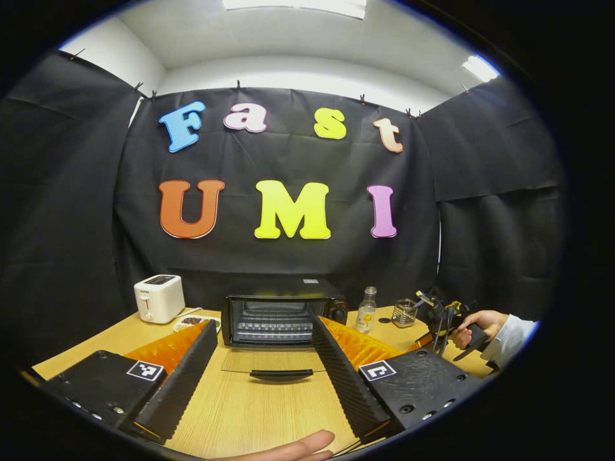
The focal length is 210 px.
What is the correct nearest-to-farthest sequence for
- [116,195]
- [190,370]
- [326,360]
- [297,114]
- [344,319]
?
1. [190,370]
2. [326,360]
3. [344,319]
4. [116,195]
5. [297,114]

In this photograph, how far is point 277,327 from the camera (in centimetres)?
57.9

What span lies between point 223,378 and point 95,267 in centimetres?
72.0

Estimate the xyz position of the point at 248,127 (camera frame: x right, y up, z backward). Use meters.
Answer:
(-0.265, 0.584, -0.860)

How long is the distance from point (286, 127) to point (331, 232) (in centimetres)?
63.0

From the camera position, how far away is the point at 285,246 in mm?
875

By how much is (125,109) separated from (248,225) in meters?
0.966

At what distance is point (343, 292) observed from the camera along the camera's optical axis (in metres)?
0.898

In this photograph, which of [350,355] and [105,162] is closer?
[350,355]

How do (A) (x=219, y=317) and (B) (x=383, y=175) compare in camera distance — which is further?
(B) (x=383, y=175)

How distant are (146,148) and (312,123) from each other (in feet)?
2.807

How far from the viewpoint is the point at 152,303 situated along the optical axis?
0.473 meters

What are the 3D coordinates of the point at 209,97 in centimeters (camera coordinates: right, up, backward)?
(-47.6, 83.9, -79.0)

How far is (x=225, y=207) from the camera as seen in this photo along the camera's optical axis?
820 mm

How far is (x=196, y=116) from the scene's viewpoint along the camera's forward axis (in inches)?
30.61

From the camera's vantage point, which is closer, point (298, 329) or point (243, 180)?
point (298, 329)

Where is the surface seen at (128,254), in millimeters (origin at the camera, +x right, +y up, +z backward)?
(-809, -126, -666)

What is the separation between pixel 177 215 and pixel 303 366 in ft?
2.662

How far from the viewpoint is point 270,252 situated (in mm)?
858

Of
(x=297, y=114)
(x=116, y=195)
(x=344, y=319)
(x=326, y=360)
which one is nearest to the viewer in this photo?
(x=326, y=360)

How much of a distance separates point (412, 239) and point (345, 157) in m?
0.573

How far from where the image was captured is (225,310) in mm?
452

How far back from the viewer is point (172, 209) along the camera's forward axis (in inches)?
29.32
